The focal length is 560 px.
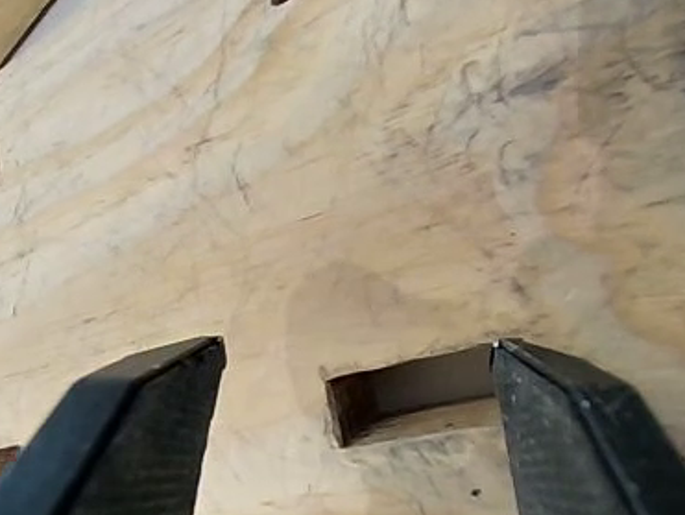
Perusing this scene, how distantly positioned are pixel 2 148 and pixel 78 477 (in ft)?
0.468

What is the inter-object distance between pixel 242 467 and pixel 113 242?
0.064 m

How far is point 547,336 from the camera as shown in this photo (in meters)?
0.088

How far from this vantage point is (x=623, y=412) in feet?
0.208

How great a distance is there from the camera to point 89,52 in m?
0.155

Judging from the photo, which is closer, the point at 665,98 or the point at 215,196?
the point at 665,98

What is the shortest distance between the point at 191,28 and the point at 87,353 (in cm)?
8.0

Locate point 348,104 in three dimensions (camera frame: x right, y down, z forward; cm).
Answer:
(0.1, -2.9, 11.2)

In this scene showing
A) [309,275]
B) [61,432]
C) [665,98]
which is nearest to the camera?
[61,432]

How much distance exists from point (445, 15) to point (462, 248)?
1.62 inches

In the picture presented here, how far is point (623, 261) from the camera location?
0.274 ft

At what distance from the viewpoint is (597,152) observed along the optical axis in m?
0.087

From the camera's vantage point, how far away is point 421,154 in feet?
0.336

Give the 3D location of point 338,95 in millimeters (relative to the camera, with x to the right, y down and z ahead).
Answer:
(-1, -31, 113)

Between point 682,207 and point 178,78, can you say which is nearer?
point 682,207

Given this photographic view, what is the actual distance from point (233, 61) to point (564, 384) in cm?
9.7

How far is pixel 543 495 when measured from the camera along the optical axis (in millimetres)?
72

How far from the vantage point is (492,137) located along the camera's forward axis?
0.096 m

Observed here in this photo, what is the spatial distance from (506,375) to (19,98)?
156 millimetres

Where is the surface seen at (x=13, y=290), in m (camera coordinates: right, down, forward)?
(-0.090, 0.010, 0.159)

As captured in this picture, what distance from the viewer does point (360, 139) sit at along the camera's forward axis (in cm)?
10.9

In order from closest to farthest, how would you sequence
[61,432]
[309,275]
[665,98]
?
[61,432], [665,98], [309,275]
